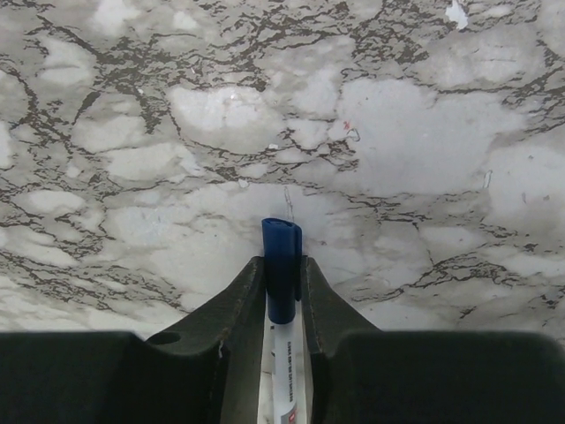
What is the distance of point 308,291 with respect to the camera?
104 millimetres

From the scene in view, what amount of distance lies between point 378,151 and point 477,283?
0.07m

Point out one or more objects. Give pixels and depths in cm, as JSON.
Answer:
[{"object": "white marker", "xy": [282, 266], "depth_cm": 14.4}]

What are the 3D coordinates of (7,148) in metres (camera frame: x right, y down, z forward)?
(-0.100, -0.023, 0.144)

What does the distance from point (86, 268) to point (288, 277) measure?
0.269ft

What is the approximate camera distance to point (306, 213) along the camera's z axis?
145 millimetres

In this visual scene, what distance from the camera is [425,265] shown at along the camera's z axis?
14.8 centimetres

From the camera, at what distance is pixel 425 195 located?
14.0 centimetres

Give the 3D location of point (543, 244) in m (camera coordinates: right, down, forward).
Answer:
(0.102, 0.013, 0.143)

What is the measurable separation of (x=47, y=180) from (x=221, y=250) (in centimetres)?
7.0

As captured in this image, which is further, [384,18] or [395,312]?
[395,312]

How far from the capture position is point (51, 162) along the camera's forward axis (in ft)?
0.47

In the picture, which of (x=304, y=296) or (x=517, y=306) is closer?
(x=304, y=296)

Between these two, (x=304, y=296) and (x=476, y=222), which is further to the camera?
(x=476, y=222)

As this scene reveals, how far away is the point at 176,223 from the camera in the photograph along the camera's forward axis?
149 mm

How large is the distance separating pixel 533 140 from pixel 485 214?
3.1cm

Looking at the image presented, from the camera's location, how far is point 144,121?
0.14 m

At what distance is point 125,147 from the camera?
14.1 cm
